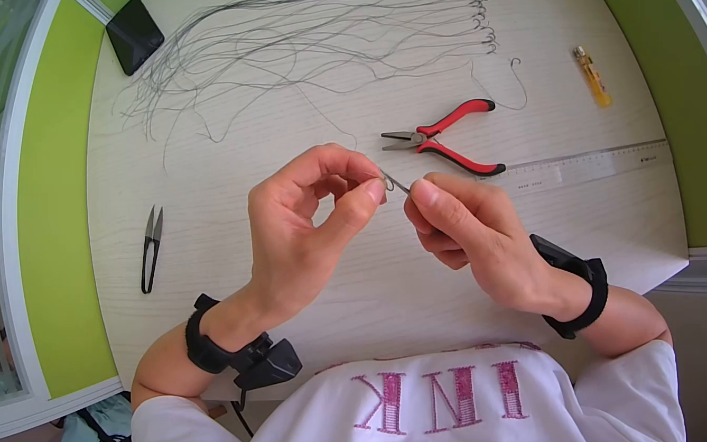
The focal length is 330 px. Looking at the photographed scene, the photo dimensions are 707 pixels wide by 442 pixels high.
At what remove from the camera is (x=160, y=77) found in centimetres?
34.2

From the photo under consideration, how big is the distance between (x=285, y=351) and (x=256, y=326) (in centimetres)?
6.9

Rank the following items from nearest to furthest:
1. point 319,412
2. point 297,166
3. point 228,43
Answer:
1. point 297,166
2. point 319,412
3. point 228,43

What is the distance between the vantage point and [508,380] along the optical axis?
204 millimetres

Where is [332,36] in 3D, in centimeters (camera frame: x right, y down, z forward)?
(-2.4, -20.6, 32.2)

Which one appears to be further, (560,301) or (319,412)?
(319,412)

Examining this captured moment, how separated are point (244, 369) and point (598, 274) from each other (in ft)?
0.996

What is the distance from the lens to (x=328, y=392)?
0.746ft

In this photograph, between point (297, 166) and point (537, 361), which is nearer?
point (297, 166)

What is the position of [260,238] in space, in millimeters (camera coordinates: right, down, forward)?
(-53, 10, 181)

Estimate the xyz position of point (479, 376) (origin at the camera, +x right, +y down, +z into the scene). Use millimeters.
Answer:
(94, 120, 214)

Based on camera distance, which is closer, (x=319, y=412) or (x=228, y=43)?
(x=319, y=412)

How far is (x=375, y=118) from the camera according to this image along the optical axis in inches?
12.14

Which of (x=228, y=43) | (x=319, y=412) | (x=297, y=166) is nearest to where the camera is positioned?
(x=297, y=166)

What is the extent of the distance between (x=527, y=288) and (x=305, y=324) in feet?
0.703

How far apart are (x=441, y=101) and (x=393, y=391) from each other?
0.880 feet

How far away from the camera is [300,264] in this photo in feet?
0.562

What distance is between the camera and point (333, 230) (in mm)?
164

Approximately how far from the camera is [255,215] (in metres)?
0.180

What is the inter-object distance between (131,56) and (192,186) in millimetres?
245

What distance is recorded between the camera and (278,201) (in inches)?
6.93

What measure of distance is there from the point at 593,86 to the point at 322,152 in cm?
34.1

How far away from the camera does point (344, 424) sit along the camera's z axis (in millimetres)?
191
